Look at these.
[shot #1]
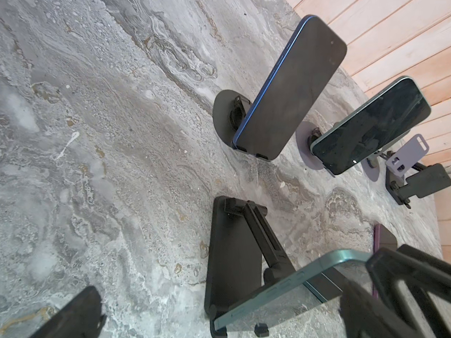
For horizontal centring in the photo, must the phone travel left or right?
left
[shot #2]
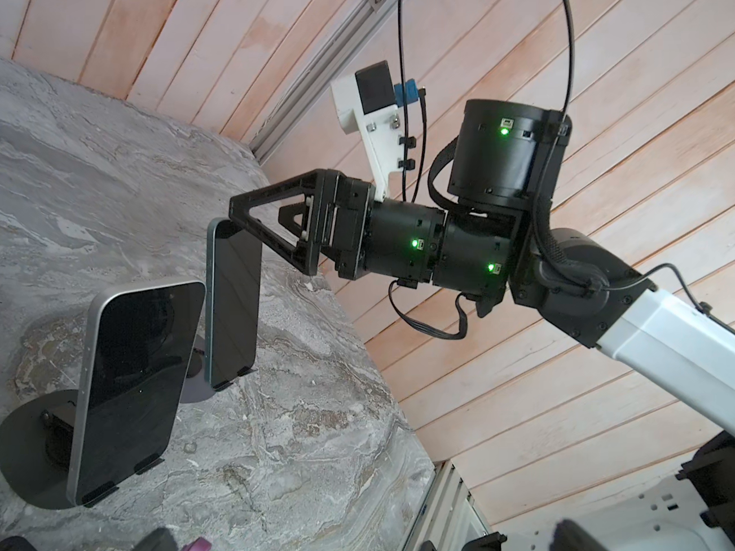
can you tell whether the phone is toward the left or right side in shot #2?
left
